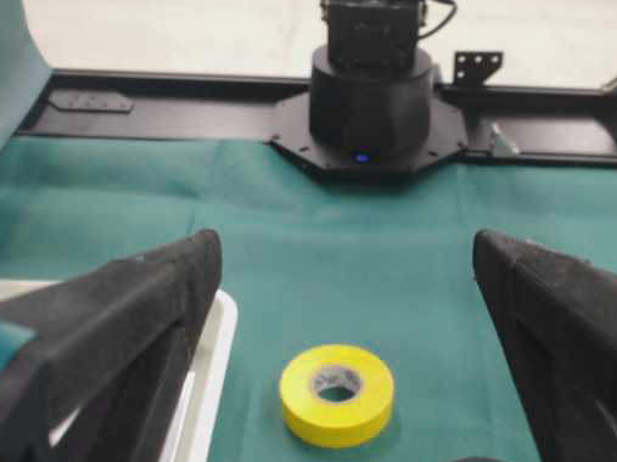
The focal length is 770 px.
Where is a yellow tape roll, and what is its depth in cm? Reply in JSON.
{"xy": [337, 388], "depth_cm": 52.7}
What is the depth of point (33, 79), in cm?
89.9
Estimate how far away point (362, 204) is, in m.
0.73
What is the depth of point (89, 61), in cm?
281.9
